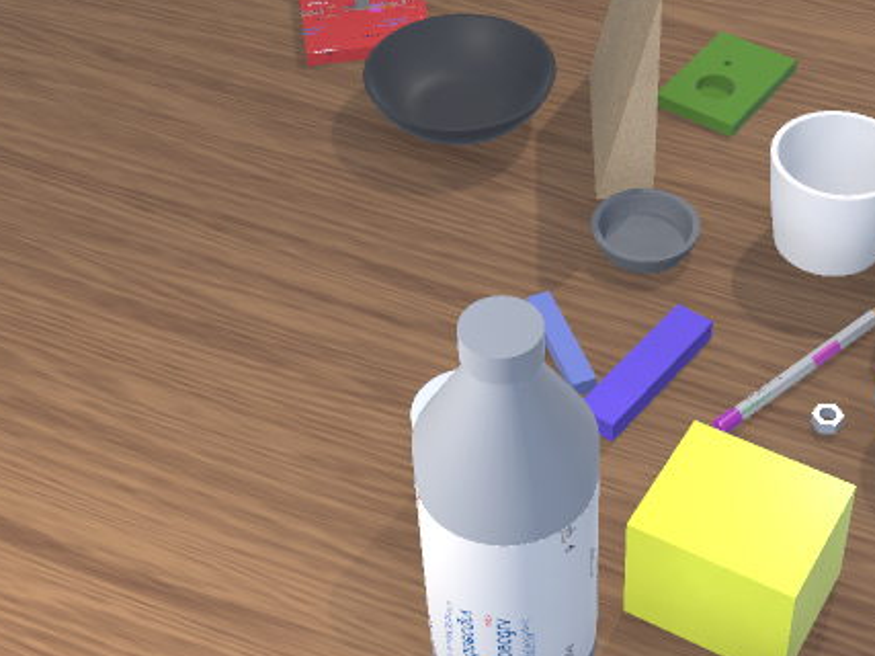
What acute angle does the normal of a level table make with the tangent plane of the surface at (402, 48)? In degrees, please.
29
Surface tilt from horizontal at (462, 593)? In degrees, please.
90
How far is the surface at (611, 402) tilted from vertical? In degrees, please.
90
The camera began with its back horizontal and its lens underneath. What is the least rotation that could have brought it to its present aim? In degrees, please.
44
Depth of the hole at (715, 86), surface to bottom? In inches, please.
0.3
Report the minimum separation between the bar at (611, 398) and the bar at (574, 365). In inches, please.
0.2
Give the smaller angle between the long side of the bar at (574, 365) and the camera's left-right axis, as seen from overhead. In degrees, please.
72
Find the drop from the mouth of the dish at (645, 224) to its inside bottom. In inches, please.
0.4
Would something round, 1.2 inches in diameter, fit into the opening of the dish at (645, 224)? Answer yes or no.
Yes.
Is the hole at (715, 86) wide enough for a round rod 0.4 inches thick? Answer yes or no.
Yes.
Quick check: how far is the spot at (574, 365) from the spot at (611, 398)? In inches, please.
1.2
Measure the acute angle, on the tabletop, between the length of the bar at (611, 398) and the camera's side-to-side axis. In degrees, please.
50
